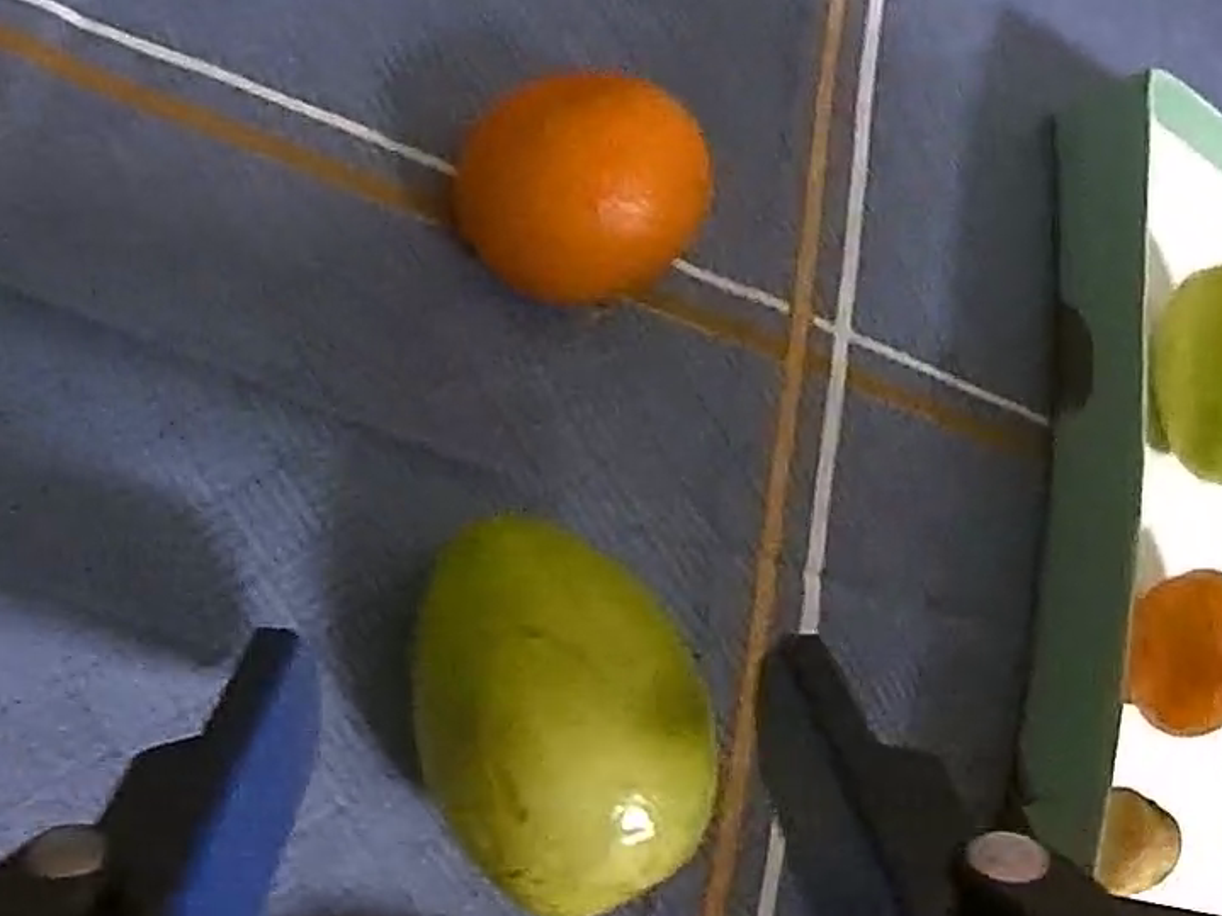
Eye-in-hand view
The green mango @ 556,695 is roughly 1.4 inches across.
